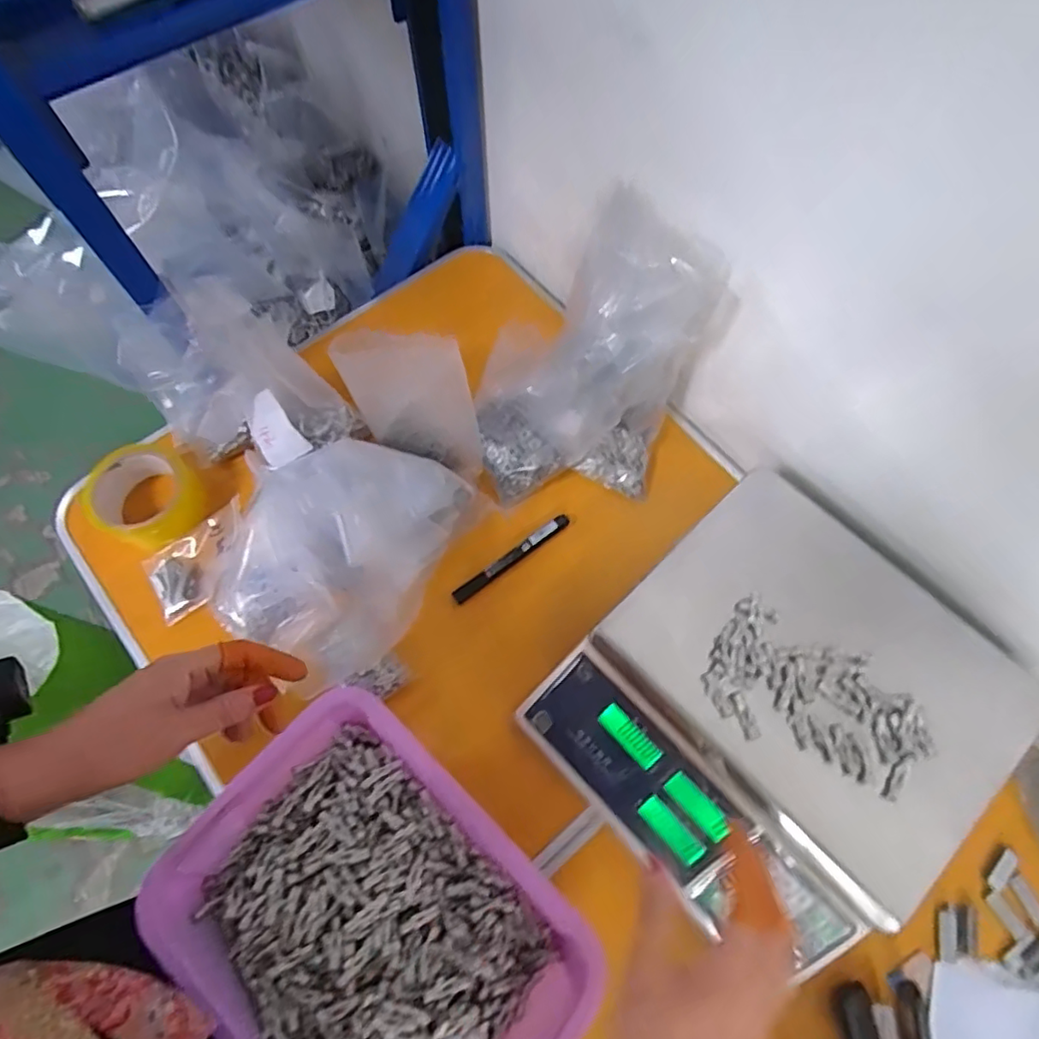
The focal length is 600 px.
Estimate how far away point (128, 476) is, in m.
0.57
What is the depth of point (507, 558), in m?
0.60
